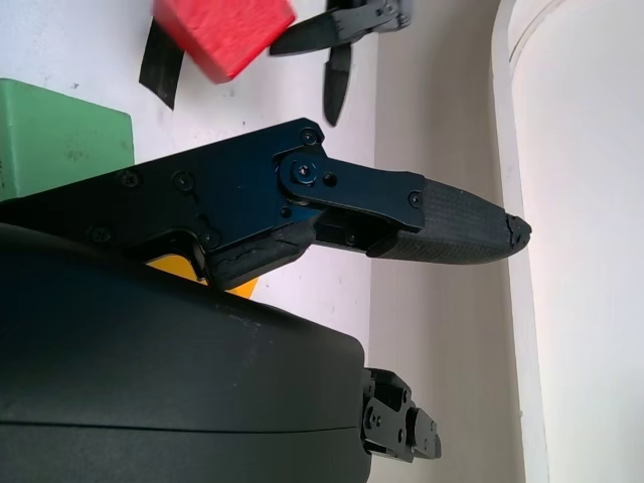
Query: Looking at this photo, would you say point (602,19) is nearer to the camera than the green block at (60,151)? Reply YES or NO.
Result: NO.
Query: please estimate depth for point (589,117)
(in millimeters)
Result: 1001 mm.
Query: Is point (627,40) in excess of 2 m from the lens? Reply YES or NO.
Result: NO.
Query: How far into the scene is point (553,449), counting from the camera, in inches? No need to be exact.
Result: 32 in.
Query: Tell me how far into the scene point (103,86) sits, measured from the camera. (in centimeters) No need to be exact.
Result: 20 cm.
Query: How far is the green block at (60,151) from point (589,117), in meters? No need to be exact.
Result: 1.19 m.
